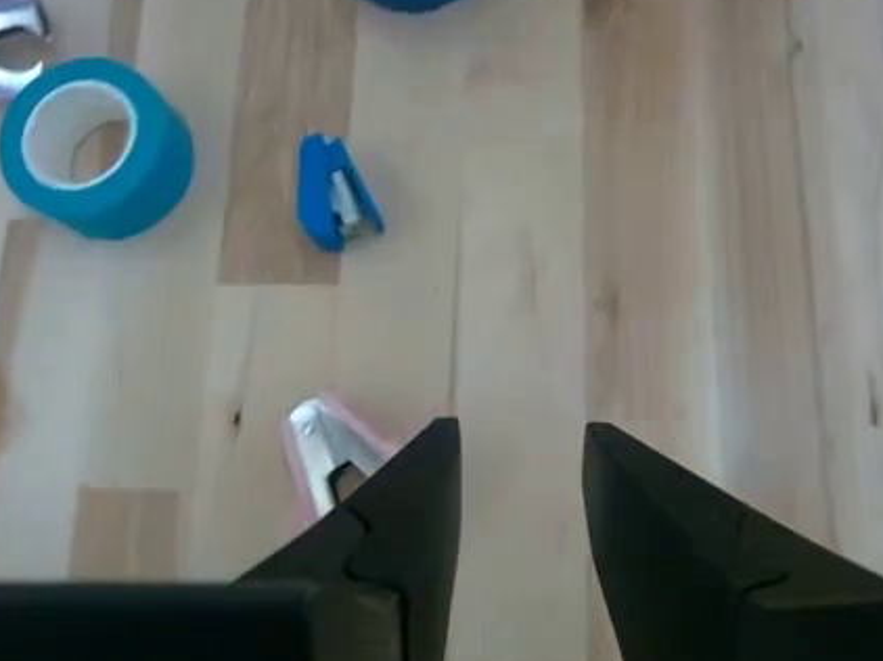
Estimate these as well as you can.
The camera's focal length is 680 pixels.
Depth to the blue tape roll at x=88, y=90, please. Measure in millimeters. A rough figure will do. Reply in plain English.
Somewhere near 247 mm.
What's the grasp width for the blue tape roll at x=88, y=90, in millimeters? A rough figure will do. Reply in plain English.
Approximately 66 mm.
